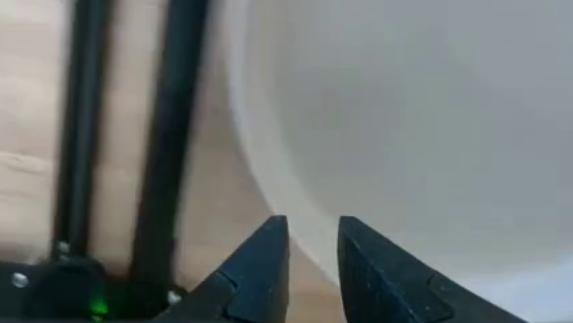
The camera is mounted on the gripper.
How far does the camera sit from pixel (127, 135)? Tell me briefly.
Roughly 30.2 centimeters.
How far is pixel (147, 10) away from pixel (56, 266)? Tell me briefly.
They're about 18.8 centimeters apart.
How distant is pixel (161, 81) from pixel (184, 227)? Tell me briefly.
Somewhere around 10.9 centimeters.
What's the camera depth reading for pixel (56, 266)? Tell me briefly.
I'd say 30.3 centimeters.
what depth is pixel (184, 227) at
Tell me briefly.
Maybe 32.6 centimeters.
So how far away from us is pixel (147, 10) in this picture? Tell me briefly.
28.1 centimeters, roughly.
